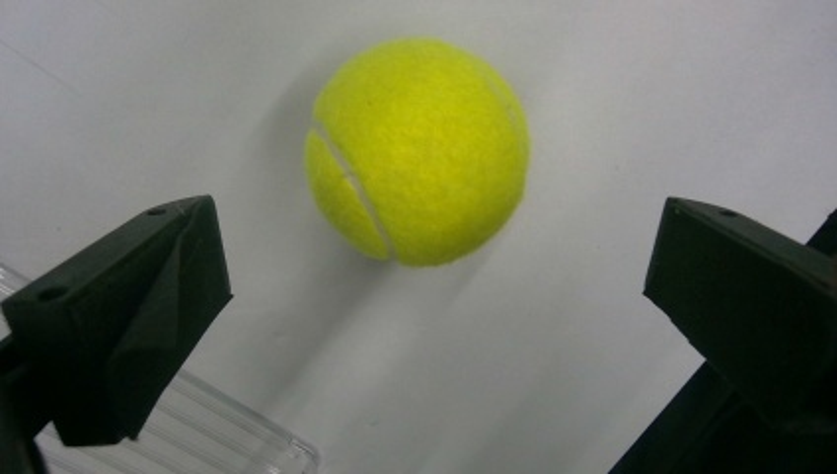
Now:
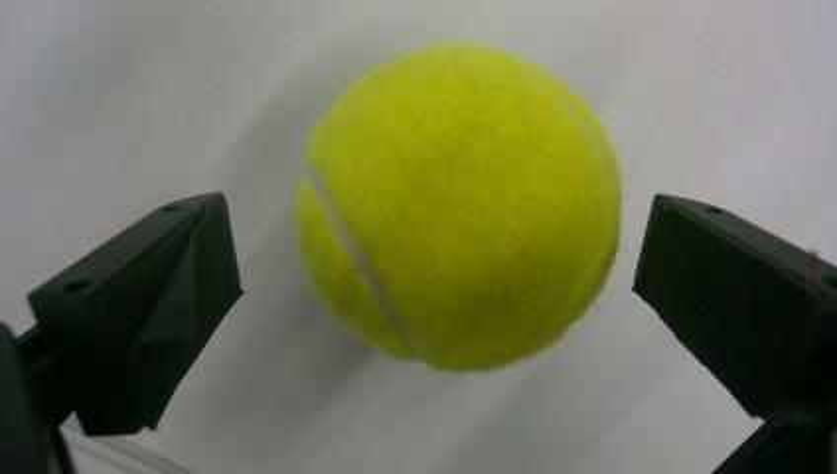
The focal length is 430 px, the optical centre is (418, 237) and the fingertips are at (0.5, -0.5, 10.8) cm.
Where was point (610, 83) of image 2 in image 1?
[540, 73]
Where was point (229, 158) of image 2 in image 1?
[253, 137]
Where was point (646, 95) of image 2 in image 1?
[569, 82]
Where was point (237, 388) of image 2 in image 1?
[266, 321]
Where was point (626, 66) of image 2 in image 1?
[551, 60]
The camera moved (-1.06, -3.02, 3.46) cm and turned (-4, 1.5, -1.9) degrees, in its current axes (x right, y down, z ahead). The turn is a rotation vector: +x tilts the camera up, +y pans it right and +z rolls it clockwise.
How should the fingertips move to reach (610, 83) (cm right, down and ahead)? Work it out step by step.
Match in image 1: (540, 73)
Lens distortion: small
Without the rotation = (540, 73) rotated by (4, -1.5, 1.9) degrees = (537, 43)
Parallax in x = 537 - 610 = -73 px
Pixels from centre = 537 - 418 = 119 px
Depth = (focal length × move right - pixels from centre × move ahead) / parallax = (430 × (-1.06) - 119 × 3.46) / (-73) = (-455.8 - 411.74) / (-73) = -867.54 / (-73) = 11.9 cm
Right of the camera = (x - centre x) × depth / focal length = (610 - 418) × 11.9 / 430 = 5.3 cm
Down from the camera = (y - centre y) × depth / focal length = (83 - 237) × 11.9 / 430 = -4.3 cm
Offset = (right, down, depth) - fingertips = (5.3, -4.3, 11.9) - (0.5, -0.5, 10.8) = (4.8, -3.8, 1.1) cm
Is that point where the fingertips would close? no
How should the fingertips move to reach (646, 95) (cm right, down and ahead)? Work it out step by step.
Match in image 1: (569, 82)
Lens distortion: small
Without the rotation = (569, 82) rotated by (4, -1.5, 1.9) degrees = (566, 54)
Parallax in x = 566 - 646 = -80 px
Pixels from centre = 566 - 418 = 148 px
Depth = (focal length × move right - pixels from centre × move ahead) / parallax = (430 × (-1.06) - 148 × 3.46) / (-80) = (-455.8 - 512.08) / (-80) = -967.88 / (-80) = 12.1 cm
Right of the camera = (x - centre x) × depth / focal length = (646 - 418) × 12.1 / 430 = 6.4 cm
Down from the camera = (y - centre y) × depth / focal length = (95 - 237) × 12.1 / 430 = -4.0 cm
Offset = (right, down, depth) - fingertips = (6.4, -4.0, 12.1) - (0.5, -0.5, 10.8) = (5.9, -3.5, 1.3) cm
Is that point where the fingertips would close? no
